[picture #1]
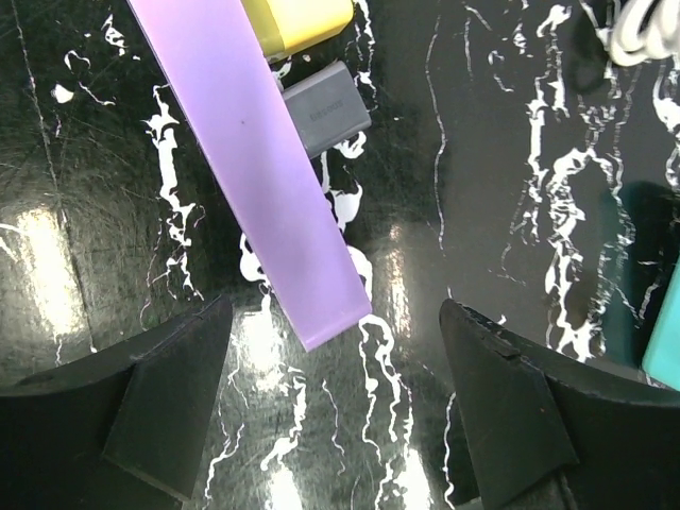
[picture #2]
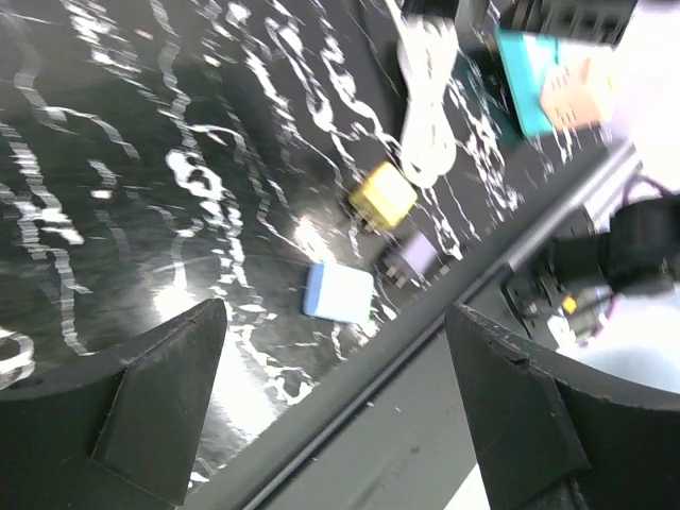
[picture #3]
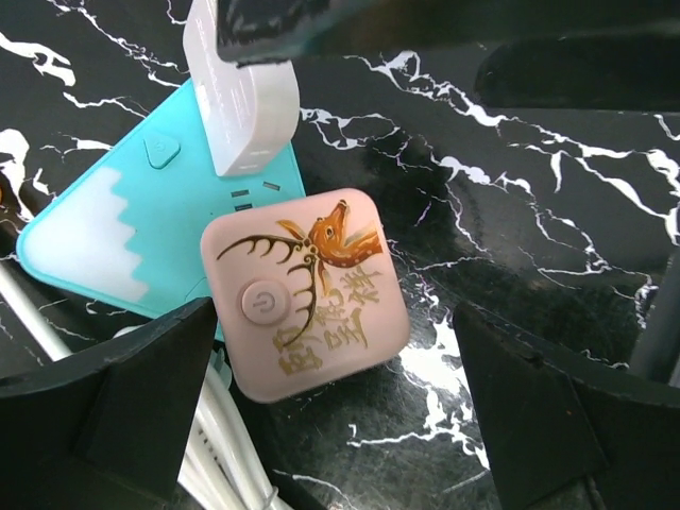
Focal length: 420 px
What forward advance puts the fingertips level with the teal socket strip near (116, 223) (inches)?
1.4

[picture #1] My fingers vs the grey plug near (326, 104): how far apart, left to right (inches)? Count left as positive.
0.2

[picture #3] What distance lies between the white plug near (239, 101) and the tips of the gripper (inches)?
3.1

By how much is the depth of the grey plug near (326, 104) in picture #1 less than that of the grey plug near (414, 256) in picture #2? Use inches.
7.5

